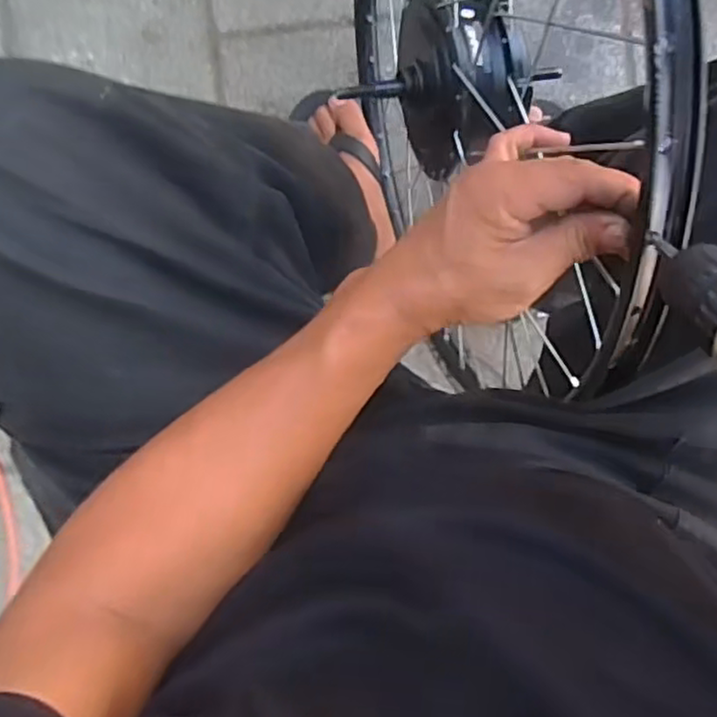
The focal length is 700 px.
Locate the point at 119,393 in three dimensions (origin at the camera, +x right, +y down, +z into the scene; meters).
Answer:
(-0.132, 0.015, 0.414)

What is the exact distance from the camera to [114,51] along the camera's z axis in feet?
2.597

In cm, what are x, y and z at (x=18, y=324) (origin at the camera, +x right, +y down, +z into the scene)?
(-18.1, -2.3, 39.7)

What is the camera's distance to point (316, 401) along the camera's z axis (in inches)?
14.38

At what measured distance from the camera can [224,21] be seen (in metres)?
0.772

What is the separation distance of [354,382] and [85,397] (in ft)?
0.509

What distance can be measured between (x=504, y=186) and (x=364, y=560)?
0.182 m

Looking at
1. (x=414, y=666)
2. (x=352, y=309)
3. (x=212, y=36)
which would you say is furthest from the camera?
(x=212, y=36)

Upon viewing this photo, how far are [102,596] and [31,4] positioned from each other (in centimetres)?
73.7

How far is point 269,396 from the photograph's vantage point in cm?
36.7

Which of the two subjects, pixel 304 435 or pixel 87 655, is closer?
pixel 87 655

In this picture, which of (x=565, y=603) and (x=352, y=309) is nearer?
(x=565, y=603)

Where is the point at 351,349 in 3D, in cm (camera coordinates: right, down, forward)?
(-0.2, -0.8, 36.5)

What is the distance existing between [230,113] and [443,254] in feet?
1.118

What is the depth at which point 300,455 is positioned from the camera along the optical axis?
366mm

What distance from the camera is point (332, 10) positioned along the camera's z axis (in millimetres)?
759

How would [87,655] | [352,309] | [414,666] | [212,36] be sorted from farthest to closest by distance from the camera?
1. [212,36]
2. [352,309]
3. [87,655]
4. [414,666]

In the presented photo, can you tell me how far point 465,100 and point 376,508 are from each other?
278 mm

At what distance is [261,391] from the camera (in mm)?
369

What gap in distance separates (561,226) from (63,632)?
286mm

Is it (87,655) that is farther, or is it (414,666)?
(87,655)

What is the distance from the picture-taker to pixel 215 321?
42.8cm

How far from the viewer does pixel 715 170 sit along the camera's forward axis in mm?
369
